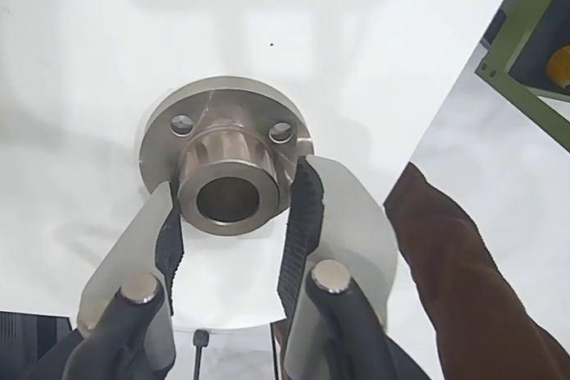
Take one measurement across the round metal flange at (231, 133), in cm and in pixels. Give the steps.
Actual size ≈ 4.4 cm
Opposite edges: (191, 224), (255, 80)
Apparent size = sqrt((255 - 191)^2 + (224 - 80)^2) = 158 px
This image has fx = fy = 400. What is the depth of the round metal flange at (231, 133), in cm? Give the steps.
Depth = focal length * actual size / apparent size = 400 * 4.4 / 158 = 11.1 cm
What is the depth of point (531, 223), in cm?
106.8
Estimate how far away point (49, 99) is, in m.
0.115
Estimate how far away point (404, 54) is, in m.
0.110
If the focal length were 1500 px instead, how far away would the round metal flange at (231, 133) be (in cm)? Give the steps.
Depth = focal length * actual size / apparent size = 1500 * 4.4 / 158 = 41.8 cm
